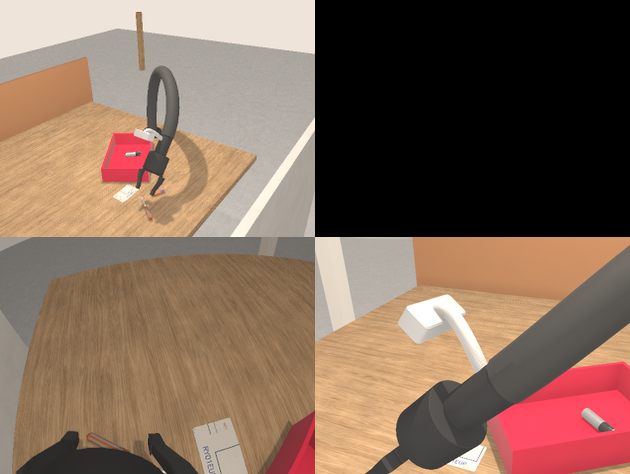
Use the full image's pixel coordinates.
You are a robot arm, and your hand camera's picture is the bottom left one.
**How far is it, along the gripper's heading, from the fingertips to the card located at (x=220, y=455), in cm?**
3.5cm

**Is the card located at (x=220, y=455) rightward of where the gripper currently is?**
Yes

